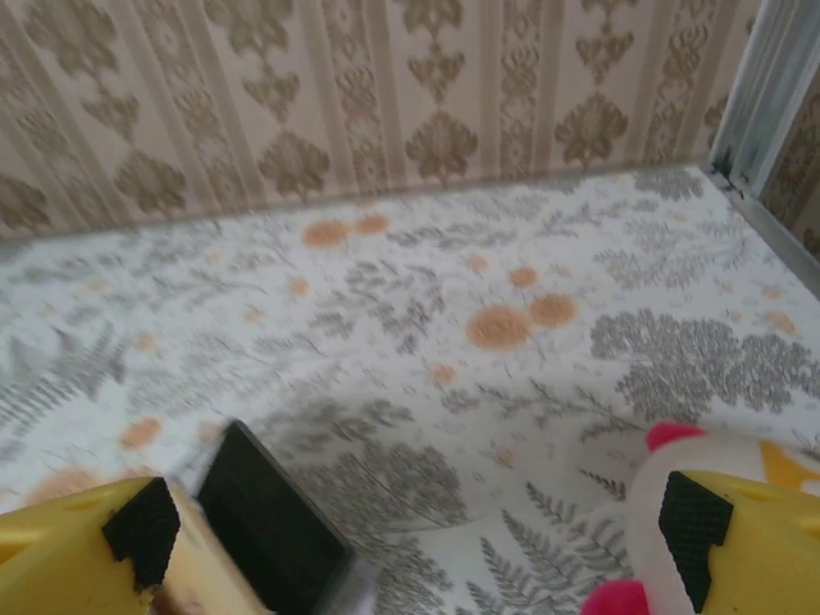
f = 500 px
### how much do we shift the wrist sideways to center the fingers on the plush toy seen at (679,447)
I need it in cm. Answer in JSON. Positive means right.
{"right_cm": 10.8}

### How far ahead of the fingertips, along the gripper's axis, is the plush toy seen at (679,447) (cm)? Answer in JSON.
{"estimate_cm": 8.8}

